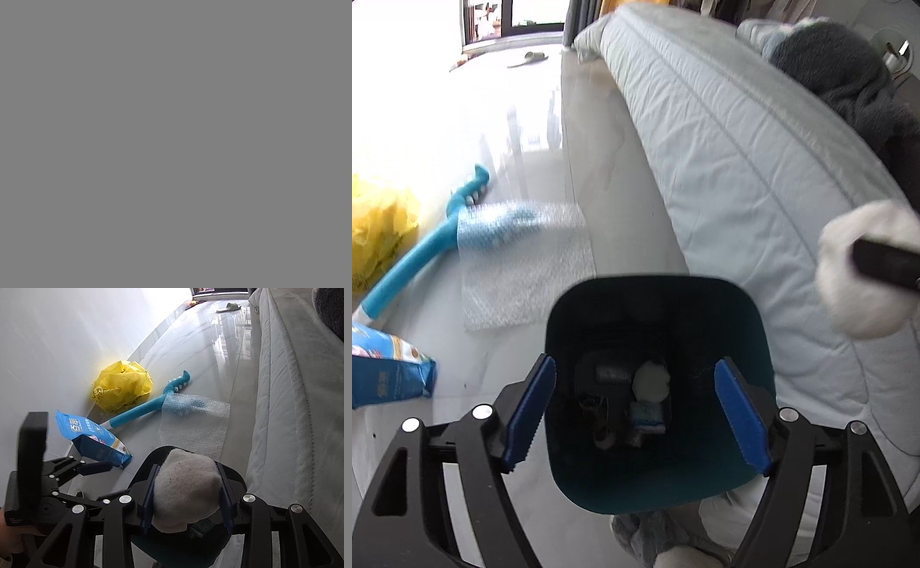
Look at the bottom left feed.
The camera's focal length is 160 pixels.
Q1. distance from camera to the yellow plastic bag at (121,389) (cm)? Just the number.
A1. 80.3

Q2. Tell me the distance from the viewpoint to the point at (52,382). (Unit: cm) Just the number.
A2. 63.0

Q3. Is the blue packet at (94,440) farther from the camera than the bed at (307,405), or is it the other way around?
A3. blue packet

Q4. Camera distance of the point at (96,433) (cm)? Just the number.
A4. 58.4

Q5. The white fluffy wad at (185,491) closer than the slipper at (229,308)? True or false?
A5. True

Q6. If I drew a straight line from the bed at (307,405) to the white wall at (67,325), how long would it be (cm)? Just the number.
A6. 97.6

